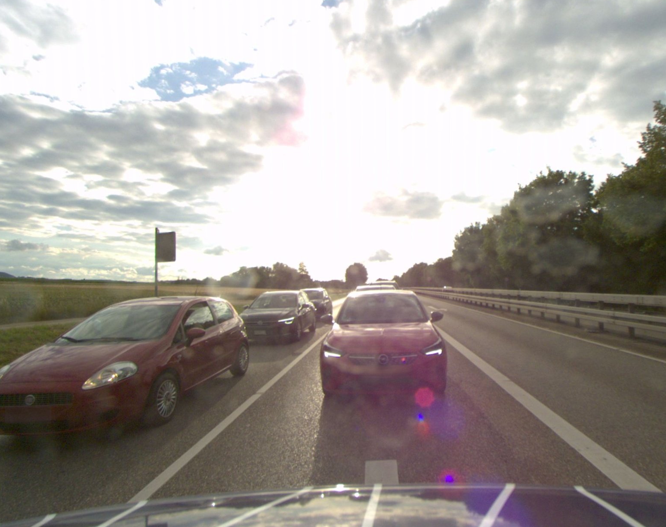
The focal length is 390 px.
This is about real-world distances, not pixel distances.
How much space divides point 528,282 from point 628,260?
2185 centimetres

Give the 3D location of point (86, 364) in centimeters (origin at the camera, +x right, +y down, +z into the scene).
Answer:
(-265, 112, 456)

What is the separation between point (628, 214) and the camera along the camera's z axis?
20308 millimetres

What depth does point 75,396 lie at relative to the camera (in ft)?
13.2

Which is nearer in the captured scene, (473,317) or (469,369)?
(469,369)

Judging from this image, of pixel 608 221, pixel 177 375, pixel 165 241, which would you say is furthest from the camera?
pixel 608 221

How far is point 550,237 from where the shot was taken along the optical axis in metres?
35.3

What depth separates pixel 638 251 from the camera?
2496 centimetres

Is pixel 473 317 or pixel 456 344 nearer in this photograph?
pixel 456 344

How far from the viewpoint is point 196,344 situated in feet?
17.4

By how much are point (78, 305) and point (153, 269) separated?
10136mm

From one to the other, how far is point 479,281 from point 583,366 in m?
62.4

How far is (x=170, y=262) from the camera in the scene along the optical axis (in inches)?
549

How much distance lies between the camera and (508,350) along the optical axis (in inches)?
353

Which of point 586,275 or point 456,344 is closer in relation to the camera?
point 456,344

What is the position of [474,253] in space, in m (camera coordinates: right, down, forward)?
(24.34, -1.73, 64.70)

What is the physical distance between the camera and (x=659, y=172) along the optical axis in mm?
19371

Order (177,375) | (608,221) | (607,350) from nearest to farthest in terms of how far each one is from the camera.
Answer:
1. (177,375)
2. (607,350)
3. (608,221)

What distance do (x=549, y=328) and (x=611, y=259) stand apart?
21463 millimetres

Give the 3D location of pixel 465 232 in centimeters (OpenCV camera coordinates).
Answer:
(2521, -581, 7178)

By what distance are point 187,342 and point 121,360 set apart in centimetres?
85

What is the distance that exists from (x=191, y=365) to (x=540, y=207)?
4056 cm

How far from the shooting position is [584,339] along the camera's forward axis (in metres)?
9.41
